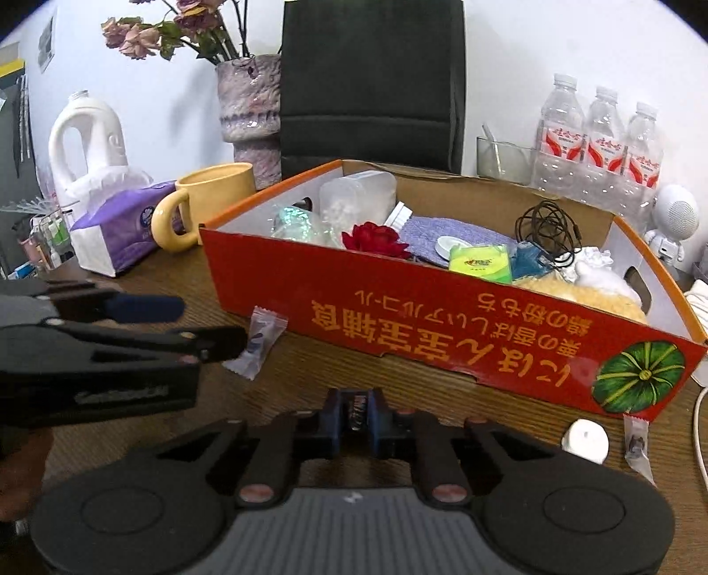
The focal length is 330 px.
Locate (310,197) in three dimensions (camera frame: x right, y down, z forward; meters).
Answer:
(-0.045, -0.125, 0.319)

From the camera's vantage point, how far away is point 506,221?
1.052 ft

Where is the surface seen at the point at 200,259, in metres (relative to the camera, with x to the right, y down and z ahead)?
(-0.162, -0.063, 0.318)

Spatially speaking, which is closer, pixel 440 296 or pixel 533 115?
pixel 440 296

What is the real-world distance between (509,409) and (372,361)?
0.285ft

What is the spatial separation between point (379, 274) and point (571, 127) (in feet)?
1.227

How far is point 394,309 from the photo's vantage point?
0.172m

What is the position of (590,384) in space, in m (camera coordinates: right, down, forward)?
(0.131, 0.036, 0.146)

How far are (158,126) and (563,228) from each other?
95.7cm

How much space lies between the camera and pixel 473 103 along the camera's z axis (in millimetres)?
386

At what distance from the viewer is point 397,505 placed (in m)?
0.053

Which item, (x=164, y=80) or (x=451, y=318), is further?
(x=164, y=80)

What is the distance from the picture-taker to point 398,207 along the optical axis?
0.321 metres

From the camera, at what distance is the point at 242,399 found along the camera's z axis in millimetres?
178

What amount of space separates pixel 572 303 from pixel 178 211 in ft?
1.246

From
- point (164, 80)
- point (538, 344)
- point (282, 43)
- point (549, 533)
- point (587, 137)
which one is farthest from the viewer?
point (164, 80)

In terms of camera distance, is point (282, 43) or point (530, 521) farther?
point (282, 43)

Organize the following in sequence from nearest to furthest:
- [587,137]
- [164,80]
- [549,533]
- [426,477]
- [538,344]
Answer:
[549,533] < [426,477] < [538,344] < [587,137] < [164,80]

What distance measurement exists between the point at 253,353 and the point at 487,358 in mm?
140

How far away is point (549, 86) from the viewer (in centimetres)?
31.4

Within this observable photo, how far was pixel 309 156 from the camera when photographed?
0.436 metres

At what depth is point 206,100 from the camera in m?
0.577

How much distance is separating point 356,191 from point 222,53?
38.7 centimetres
